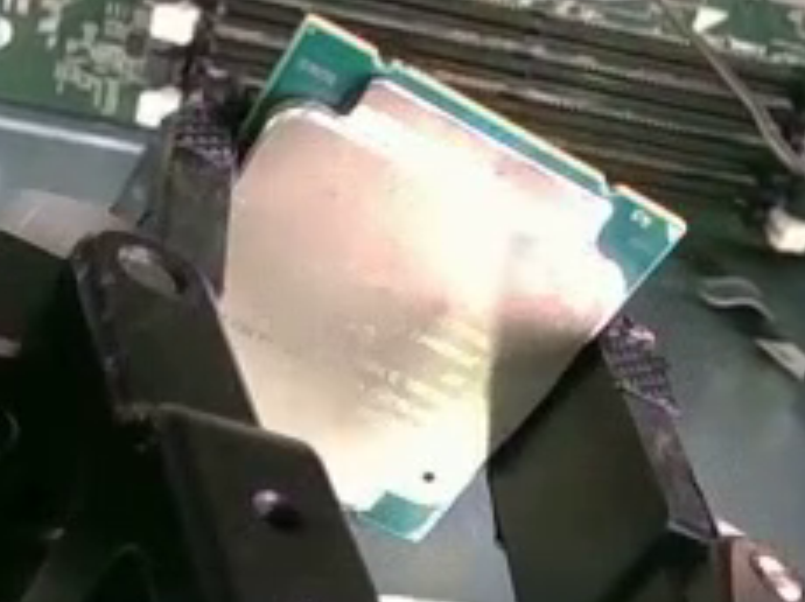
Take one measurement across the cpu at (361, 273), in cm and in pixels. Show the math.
True span ≈ 4.1 cm
Edges: (231, 194), (547, 388)
Apparent span = √((547 − 231)² + (388 − 194)²) = 371 px
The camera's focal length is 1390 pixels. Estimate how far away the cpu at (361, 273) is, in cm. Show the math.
Distance = focal length × true span / apparent span = 1390 × 4.1 / 371 = 15.4 cm
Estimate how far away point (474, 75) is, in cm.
31.1
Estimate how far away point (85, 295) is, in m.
0.108
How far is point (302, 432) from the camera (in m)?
0.157
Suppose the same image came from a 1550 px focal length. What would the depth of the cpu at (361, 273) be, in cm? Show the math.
Distance = focal length × true span / apparent span = 1550 × 4.1 / 371 = 17.1 cm
